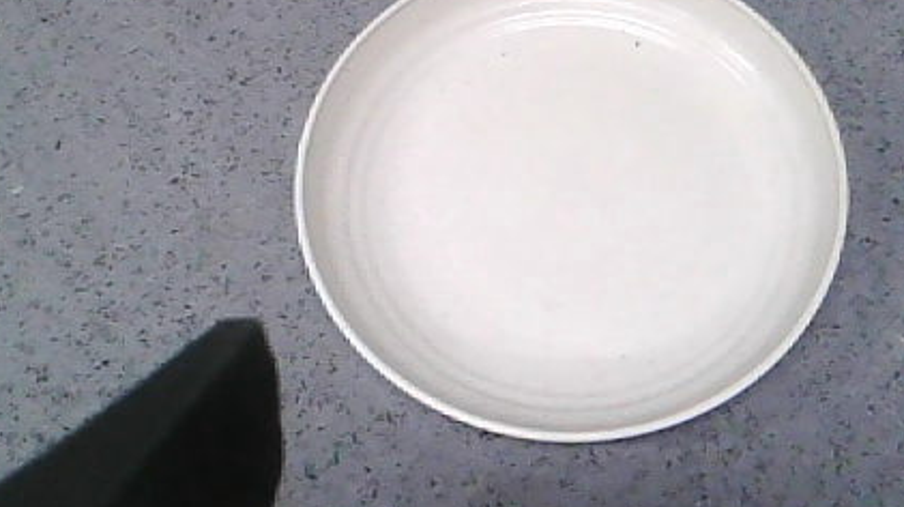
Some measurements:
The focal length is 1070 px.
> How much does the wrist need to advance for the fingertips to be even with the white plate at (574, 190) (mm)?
About 259 millimeters, forward only.
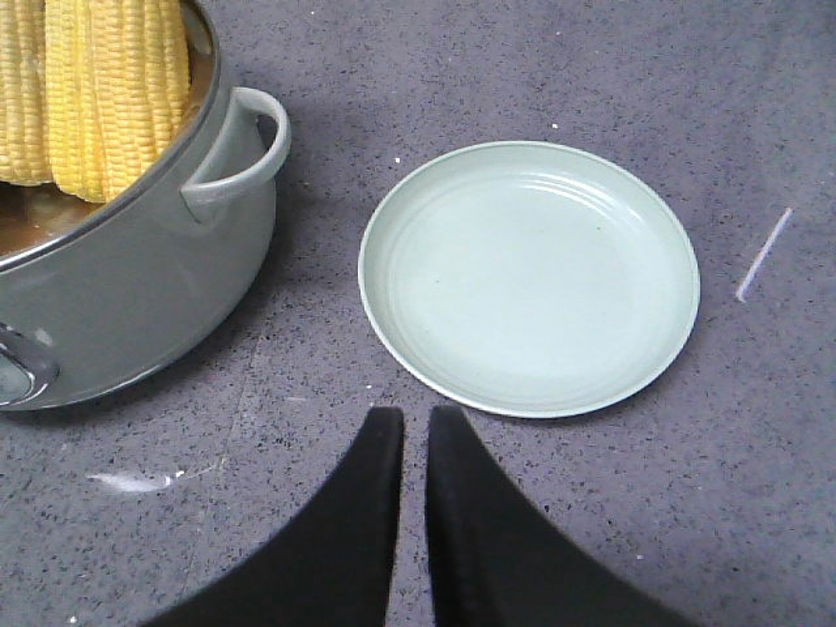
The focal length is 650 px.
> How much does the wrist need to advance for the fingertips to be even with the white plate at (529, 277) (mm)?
About 276 millimeters, forward only.
